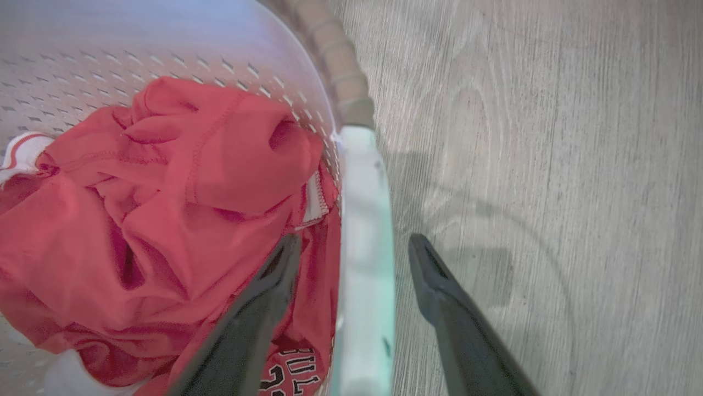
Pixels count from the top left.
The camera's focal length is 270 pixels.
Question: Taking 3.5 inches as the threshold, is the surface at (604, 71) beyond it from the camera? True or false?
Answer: true

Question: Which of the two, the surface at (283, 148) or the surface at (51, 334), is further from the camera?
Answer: the surface at (51, 334)

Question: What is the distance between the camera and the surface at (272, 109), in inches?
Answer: 5.1 inches

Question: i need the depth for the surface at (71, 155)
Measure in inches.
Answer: 6.0 inches

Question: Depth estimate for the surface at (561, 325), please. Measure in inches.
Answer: 7.9 inches

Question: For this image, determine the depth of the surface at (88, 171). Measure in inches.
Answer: 6.1 inches

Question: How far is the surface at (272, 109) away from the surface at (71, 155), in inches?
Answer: 5.1 inches

